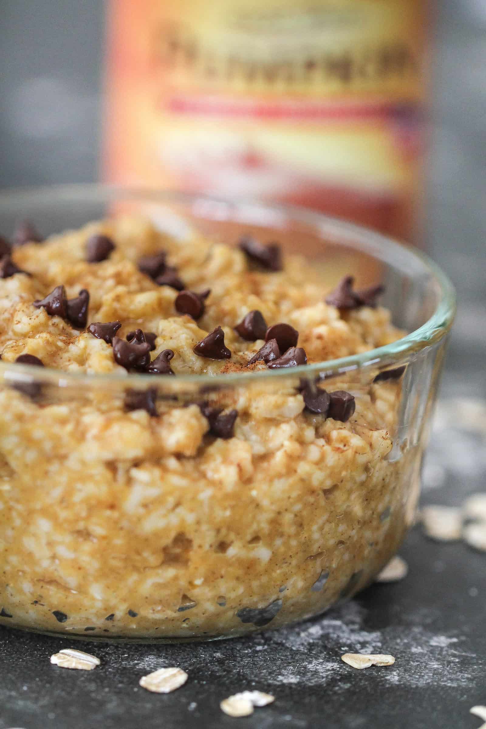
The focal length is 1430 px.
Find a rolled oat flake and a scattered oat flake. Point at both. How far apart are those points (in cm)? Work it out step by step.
Rolled oat flake: at (164, 680), depth: about 29.1 cm
Scattered oat flake: at (367, 660), depth: about 30.4 cm
Gap across the image: about 4.2 cm
Depth gap = 30.4 - 29.1 = 1.3 cm
Distance = sqrt(gap across the image^2 + depth gap^2) = sqrt(4.2^2 + 1.3^2) = 4.4 cm
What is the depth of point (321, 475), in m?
0.290
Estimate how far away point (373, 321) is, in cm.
34.8
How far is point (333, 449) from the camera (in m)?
0.292
